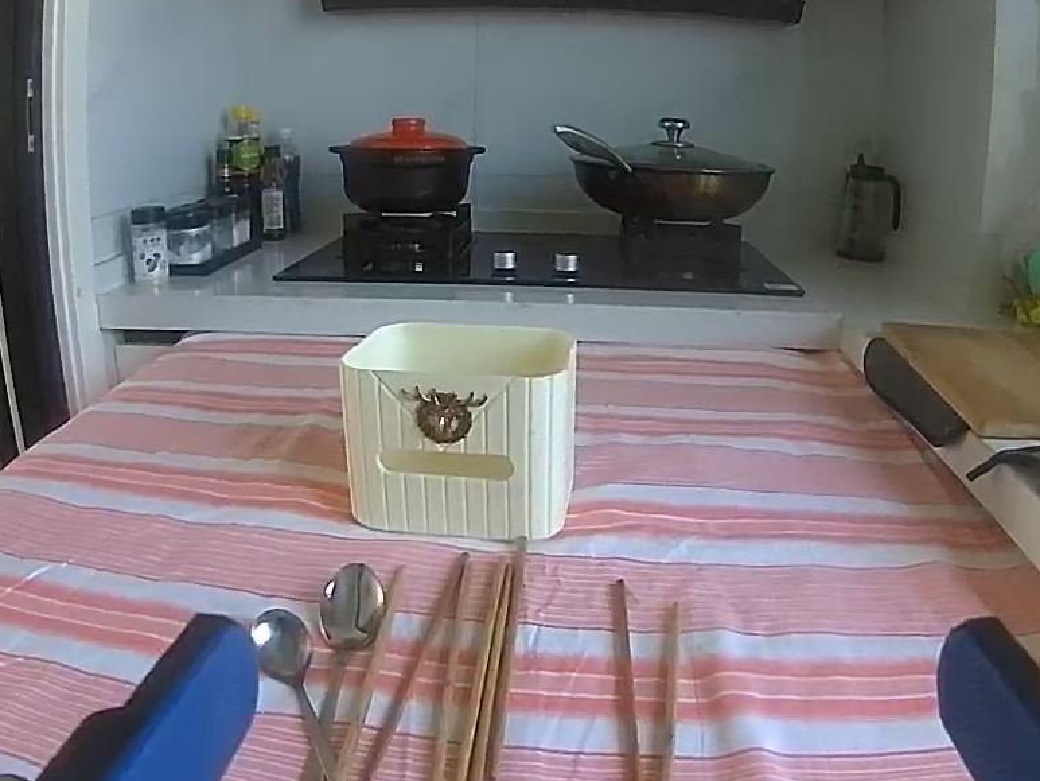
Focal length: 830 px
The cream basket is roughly 163 millimeters across.
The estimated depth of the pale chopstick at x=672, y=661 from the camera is 455 millimeters.
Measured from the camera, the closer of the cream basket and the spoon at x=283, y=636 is the spoon.
